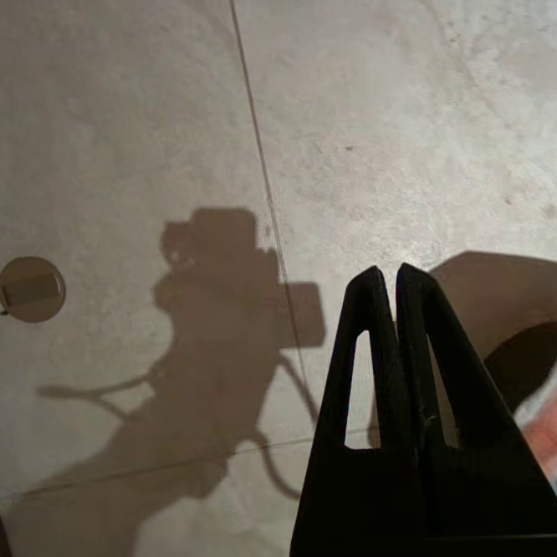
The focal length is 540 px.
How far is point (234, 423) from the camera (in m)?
0.505
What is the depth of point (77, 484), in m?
0.505
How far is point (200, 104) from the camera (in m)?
0.478
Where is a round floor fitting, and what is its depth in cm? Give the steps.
Position in the image: (30, 289)
Opposite edges: (31, 256), (31, 323)
Apparent size = 323 − 256 = 67 px
True size ≈ 6.0 cm
Depth = focal length × true size ÷ apparent size = 540 × 6.0 ÷ 67 = 48.4 cm
